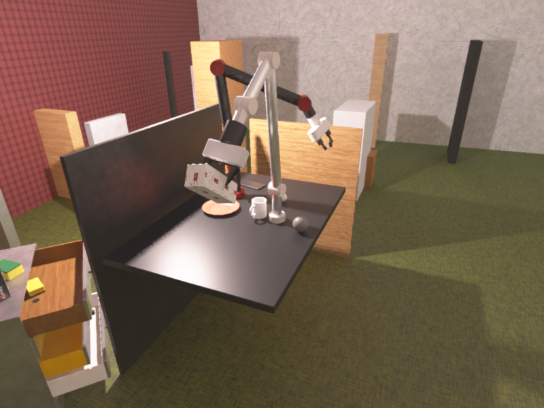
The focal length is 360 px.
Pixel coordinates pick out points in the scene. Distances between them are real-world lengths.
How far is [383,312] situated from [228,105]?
1382mm

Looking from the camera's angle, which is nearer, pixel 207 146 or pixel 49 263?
pixel 207 146

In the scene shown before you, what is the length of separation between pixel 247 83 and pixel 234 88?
126.8 centimetres

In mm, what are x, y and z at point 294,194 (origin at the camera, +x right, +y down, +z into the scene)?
(115, -51, 1876)

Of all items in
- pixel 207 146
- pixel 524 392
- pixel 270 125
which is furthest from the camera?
pixel 524 392

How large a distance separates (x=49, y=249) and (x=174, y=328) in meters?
0.73

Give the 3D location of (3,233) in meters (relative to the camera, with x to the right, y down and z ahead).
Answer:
(-1.587, 0.175, 2.131)

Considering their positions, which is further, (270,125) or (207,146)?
(270,125)

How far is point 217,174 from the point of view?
3.677ft

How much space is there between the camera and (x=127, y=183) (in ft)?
4.88

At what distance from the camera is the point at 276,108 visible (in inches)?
53.68

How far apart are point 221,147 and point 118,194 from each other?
1.841 feet

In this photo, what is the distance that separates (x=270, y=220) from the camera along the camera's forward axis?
5.237 feet

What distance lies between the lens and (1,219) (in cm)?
208.7

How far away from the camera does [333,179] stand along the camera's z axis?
2.29 meters

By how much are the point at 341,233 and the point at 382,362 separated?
0.90 m

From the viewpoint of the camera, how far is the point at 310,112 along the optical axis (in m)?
1.67

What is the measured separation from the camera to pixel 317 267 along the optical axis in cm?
239.0

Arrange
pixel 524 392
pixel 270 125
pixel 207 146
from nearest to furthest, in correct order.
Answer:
pixel 207 146, pixel 270 125, pixel 524 392

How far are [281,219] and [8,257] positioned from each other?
1.20 metres

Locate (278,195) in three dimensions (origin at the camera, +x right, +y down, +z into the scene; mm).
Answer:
(28, -36, 1539)

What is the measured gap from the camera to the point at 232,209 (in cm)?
170.7

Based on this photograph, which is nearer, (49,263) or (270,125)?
(270,125)
